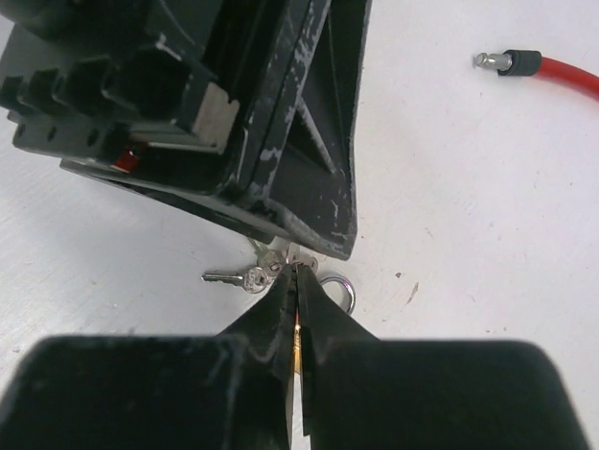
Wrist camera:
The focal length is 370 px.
Is the spot at column 556, row 279 nearer than 100 millimetres to the camera or not?
nope
Which is farther from the spot the photo was taken from, the spot at column 304, row 176 or the spot at column 154, row 262? Tell me briefly.
The spot at column 154, row 262.
Of the spot at column 65, row 84 and the spot at column 560, row 290, which sits deeper in the scene? Answer in a sentence.
That's the spot at column 560, row 290.
what is distance of the spot at column 70, row 140 to the camera
Answer in a sentence.
It's roughly 71 millimetres from the lens.
What is the distance between the camera and the spot at column 263, row 155? Tell me briefly.
66 millimetres from the camera.
